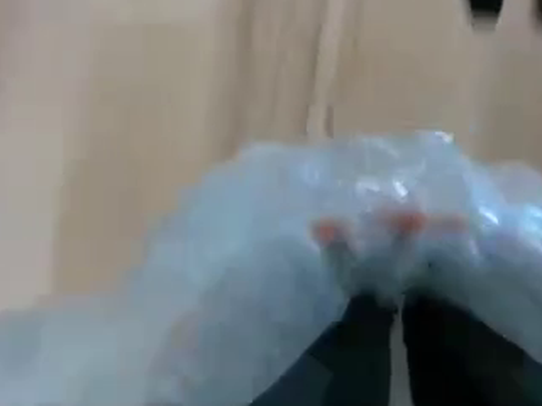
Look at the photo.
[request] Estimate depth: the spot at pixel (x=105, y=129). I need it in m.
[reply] 0.166 metres
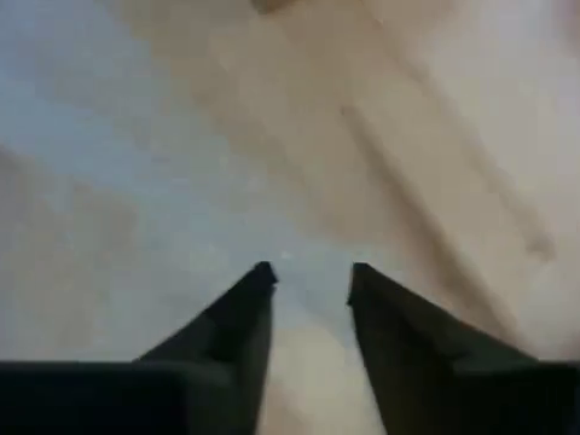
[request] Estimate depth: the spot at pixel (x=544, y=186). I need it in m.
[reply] 0.195 metres
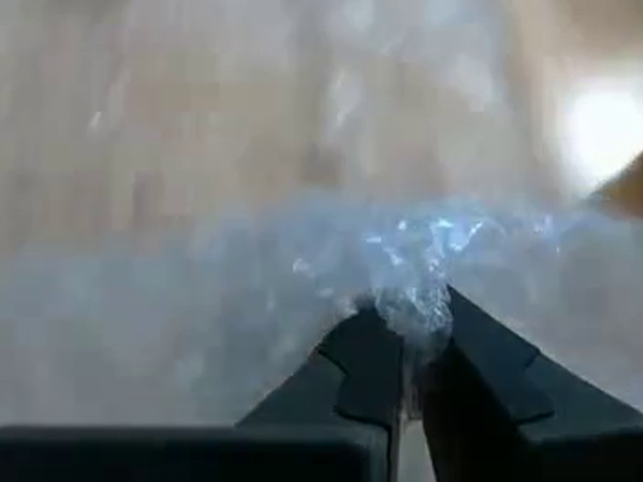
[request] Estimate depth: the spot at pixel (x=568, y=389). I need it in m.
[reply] 0.064 metres
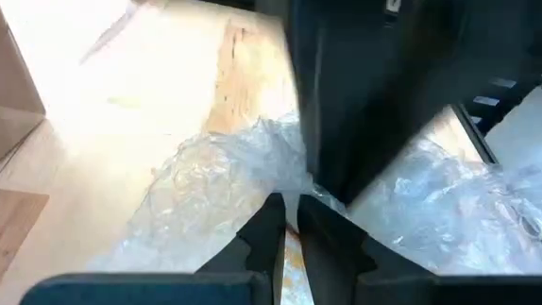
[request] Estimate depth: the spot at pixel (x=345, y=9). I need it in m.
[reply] 0.091 metres
